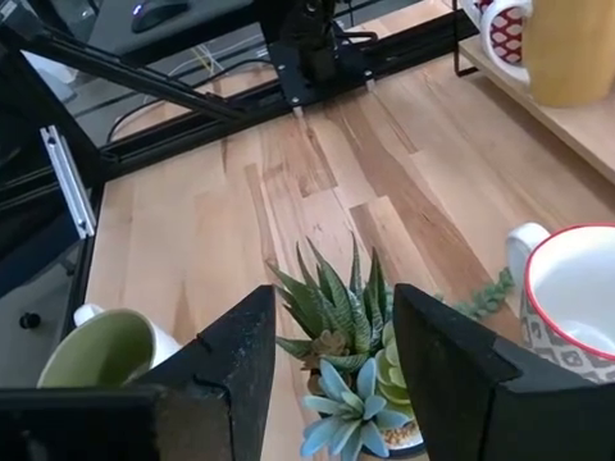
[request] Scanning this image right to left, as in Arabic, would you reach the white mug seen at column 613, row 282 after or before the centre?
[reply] before
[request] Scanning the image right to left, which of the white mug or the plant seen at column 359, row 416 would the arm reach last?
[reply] the plant
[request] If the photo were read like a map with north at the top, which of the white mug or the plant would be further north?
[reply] the white mug
